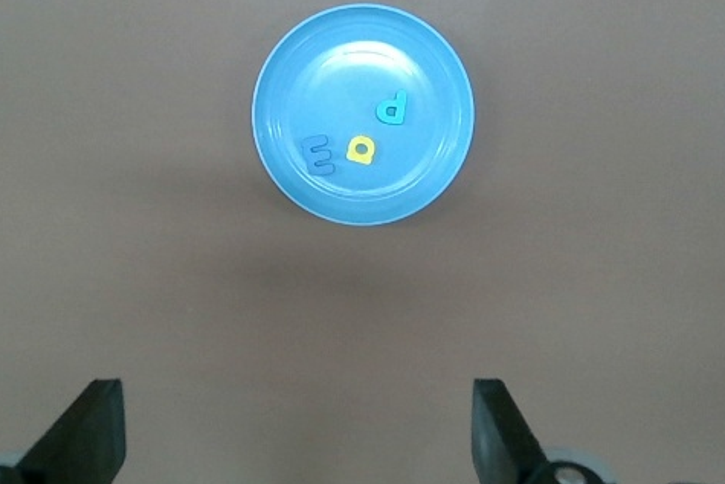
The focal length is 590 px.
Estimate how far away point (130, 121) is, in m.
0.553
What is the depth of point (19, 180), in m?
0.565
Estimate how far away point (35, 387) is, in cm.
60.1
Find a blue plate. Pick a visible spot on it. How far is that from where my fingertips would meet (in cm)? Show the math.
Where the fingertips would meet: at (300, 392), depth ≈ 16.4 cm
Blue plate: at (360, 107), depth ≈ 54.2 cm
Forward = object depth − fingertip depth = 54.2 − 16.4 = 37.8 cm
Right of the fingertips ≈ 3.2 cm
Down from the fingertips ≈ -11.8 cm
Straight-line distance = √(forward² + right² + down²) = √(37.8² + 3.2² + (-11.8)²) = 39.7 cm
